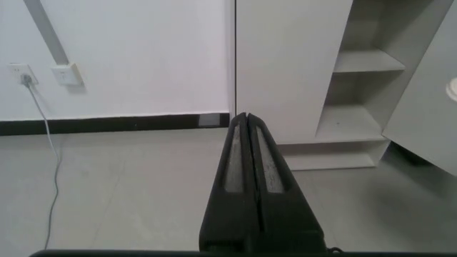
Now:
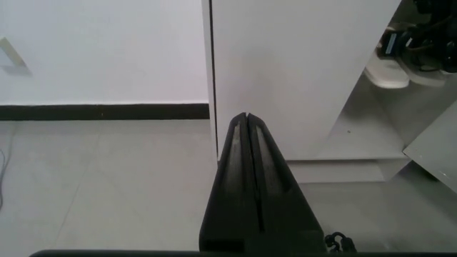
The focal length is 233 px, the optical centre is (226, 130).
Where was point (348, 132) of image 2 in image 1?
[337, 122]
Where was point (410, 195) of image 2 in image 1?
[396, 175]
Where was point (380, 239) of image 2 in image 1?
[374, 207]
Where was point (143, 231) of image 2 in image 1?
[177, 209]
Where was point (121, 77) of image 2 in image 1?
[156, 92]
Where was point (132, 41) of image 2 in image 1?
[168, 63]
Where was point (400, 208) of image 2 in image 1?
[388, 184]
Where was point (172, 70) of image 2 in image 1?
[196, 84]
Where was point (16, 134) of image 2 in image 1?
[65, 143]
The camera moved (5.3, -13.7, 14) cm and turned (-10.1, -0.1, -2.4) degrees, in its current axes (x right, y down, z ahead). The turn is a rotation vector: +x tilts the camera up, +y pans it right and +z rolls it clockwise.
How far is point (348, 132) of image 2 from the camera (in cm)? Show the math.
Same point in image 1: (337, 122)
Lens distortion: small
With the camera's turn undone = (337, 122) rotated by (10.1, 0.1, 2.4) degrees = (341, 85)
Shift in y = 85 - 132 = -47 px
Pixels from centre = 85 - 130 = -45 px
Depth = (focal length × move down - pixels from centre × move ahead) / shift = (233 × (-13.7) - (-45) × 14) / (-47) = (-3192.1 - (-630)) / (-47) = -2562.1 / (-47) = 54.5 cm
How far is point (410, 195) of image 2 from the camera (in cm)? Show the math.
Same point in image 1: (396, 175)
Lens distortion: too large to triangulate
Depth ≈ 60.1 cm
